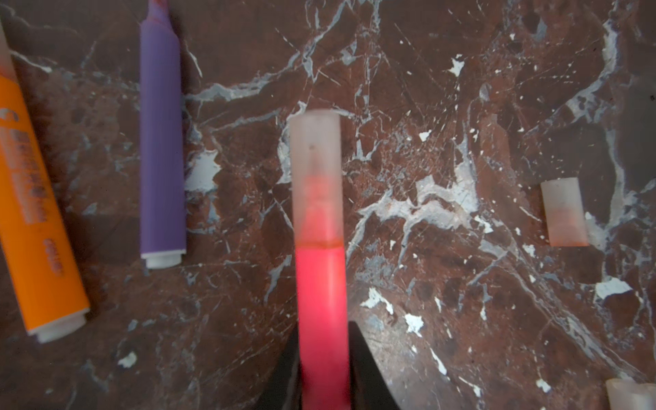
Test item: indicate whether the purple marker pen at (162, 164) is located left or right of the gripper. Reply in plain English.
Hmm, left.
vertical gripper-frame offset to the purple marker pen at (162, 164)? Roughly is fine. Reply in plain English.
The purple marker pen at (162, 164) is 6 cm up.
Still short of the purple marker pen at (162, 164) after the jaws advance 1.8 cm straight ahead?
yes
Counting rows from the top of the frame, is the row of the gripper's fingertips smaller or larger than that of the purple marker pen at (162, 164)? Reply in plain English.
The row number is larger for the gripper's fingertips.
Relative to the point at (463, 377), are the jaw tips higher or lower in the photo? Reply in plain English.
The jaw tips are higher in the photo.
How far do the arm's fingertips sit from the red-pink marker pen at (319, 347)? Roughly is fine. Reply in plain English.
Close to 3 cm.
